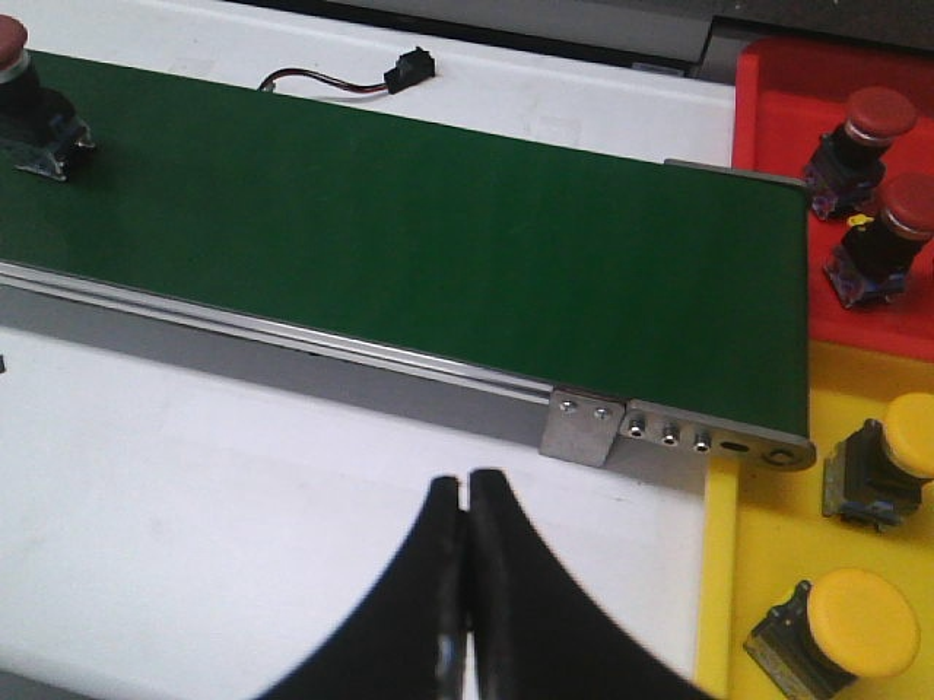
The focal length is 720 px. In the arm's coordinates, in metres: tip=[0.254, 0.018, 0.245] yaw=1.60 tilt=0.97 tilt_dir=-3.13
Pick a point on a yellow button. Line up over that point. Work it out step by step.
Yellow button: at (861, 619)
Going straight down, the gripper lands: below the picture
Gap right in the picture ~ 0.138 m
Gap up in the picture ~ 0.023 m
Picture right, in the arm's axes = (cos(yaw), sin(yaw)) = (cos(1.60), sin(1.60)) = (-0.029, 1.000)
Picture up, in the arm's axes = (-sin(yaw), cos(yaw)) = (-1.000, -0.029)
Move = gap right * picture right + gap up * picture up = 0.138 * (-0.029, 1.000) + 0.023 * (-1.000, -0.029) = (-0.027, 0.137) m
New position = tip + move = (0.254, 0.018) + (-0.027, 0.137) = (0.227, 0.155) m
Length of the move = sqrt((-0.027)**2 + 0.137**2) = 0.140 m
Already lined up (within 0.02 m)? 0.140 >= 0.02, so no
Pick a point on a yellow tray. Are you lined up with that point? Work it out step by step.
Yellow tray: at (769, 538)
Going straight down, the gripper lands: below the picture
Gap right in the picture ~ 0.144 m
Gap up in the picture ~ 0.078 m
Picture right, in the arm's axes = (cos(yaw), sin(yaw)) = (cos(1.60), sin(1.60)) = (-0.029, 1.000)
Picture up, in the arm's axes = (-sin(yaw), cos(yaw)) = (-1.000, -0.029)
Move = gap right * picture right + gap up * picture up = 0.144 * (-0.029, 1.000) + 0.078 * (-1.000, -0.029) = (-0.082, 0.142) m
New position = tip + move = (0.254, 0.018) + (-0.082, 0.142) = (0.172, 0.160) m
Length of the move = sqrt((-0.082)**2 + 0.142**2) = 0.164 m
Lined up (within 0.02 m)? 0.164 >= 0.02, so no
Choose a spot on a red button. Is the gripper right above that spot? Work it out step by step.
Red button: at (880, 113)
Going straight down, the gripper lands: below the picture
Gap right in the picture ~ 0.232 m
Gap up in the picture ~ 0.288 m
Picture right, in the arm's axes = (cos(yaw), sin(yaw)) = (cos(1.60), sin(1.60)) = (-0.029, 1.000)
Picture up, in the arm's axes = (-sin(yaw), cos(yaw)) = (-1.000, -0.029)
Move = gap right * picture right + gap up * picture up = 0.232 * (-0.029, 1.000) + 0.288 * (-1.000, -0.029) = (-0.295, 0.224) m
New position = tip + move = (0.254, 0.018) + (-0.295, 0.224) = (-0.041, 0.242) m
Length of the move = sqrt((-0.295)**2 + 0.224**2) = 0.370 m
Lined up (within 0.02 m)? 0.370 >= 0.02, so no
